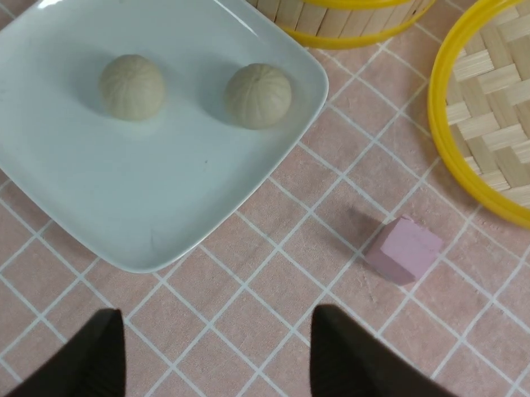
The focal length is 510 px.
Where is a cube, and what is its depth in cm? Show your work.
Pixel: (402, 254)
Edge pixels: (386, 277), (421, 227)
Size in the image = sqrt((421 - 386)^2 + (277 - 227)^2) = 61 px
True size ≈ 4.5 cm
Distance = focal length * true size / size in the image = 510 * 4.5 / 61 = 37.6 cm
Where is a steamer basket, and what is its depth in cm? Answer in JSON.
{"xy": [334, 24], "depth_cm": 41.8}
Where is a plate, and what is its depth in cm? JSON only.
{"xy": [138, 184], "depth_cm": 40.7}
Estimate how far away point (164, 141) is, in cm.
41.8
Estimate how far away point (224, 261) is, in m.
0.395
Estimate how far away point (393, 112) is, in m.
0.432
